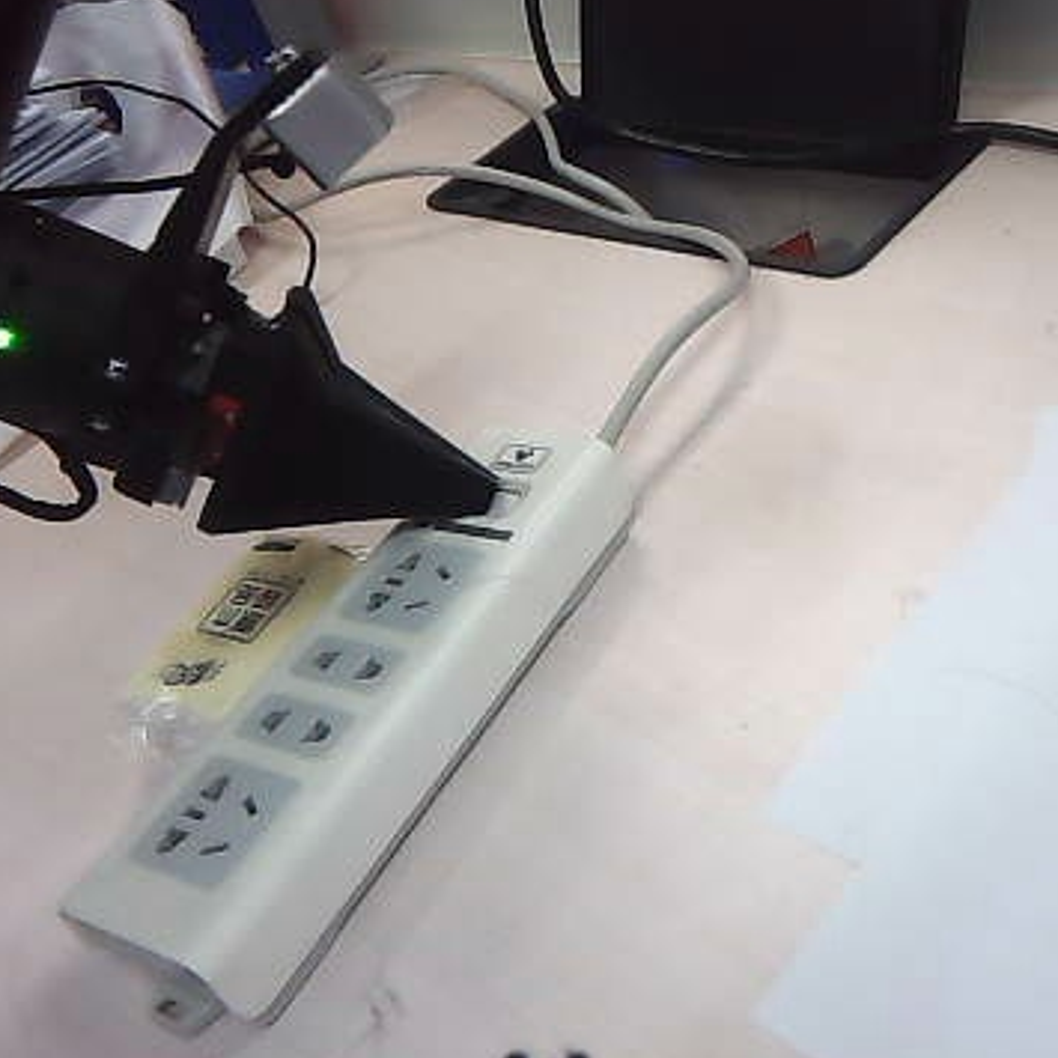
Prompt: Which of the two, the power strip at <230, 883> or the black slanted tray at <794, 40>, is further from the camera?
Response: the black slanted tray

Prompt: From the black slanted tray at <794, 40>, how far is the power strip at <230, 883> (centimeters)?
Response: about 45.0 centimeters

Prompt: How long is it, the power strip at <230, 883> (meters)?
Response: about 0.194 meters

